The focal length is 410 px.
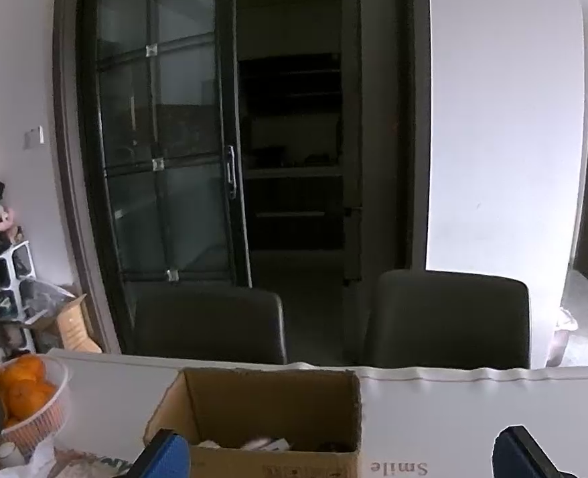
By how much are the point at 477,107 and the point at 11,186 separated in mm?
2141

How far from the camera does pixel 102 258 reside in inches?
74.23

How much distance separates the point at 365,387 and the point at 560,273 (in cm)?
121.1

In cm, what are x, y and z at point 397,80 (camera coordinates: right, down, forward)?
(39.7, -65.7, 156.2)

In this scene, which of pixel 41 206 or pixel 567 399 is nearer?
pixel 567 399

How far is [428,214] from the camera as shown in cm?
146.6

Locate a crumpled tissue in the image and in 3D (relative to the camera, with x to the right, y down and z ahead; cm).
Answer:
(12, 476), at (-37.8, 27.5, 37.4)

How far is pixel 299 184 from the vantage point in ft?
11.19

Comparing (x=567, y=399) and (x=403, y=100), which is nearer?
(x=567, y=399)

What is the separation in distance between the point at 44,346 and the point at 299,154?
2.37m

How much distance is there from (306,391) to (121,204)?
1.60 meters

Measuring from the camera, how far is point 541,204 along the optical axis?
1.37 meters

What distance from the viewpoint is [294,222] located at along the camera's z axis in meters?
3.47

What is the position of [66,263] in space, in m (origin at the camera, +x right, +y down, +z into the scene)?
(-1.125, 0.069, 1.822)

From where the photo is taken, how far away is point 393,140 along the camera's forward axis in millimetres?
1630

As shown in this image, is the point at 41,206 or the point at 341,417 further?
the point at 41,206

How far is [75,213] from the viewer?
5.698 feet

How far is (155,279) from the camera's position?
1.90 meters
